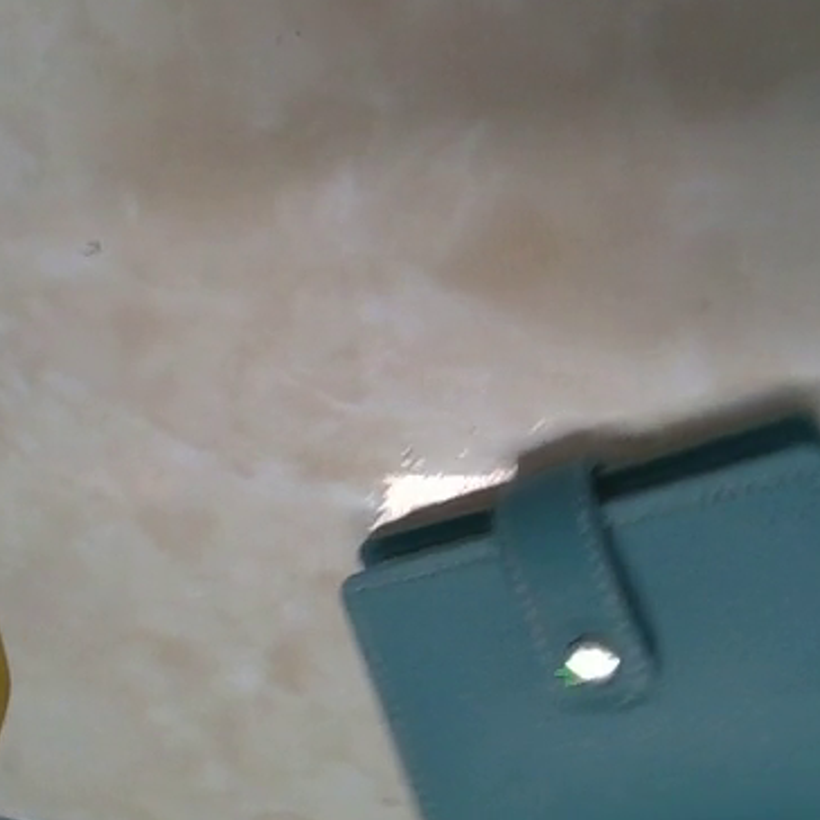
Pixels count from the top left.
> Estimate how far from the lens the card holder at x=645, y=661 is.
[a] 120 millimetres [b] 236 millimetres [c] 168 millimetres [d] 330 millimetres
c
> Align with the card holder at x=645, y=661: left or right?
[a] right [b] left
a
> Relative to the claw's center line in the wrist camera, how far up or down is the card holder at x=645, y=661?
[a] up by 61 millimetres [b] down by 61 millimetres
b
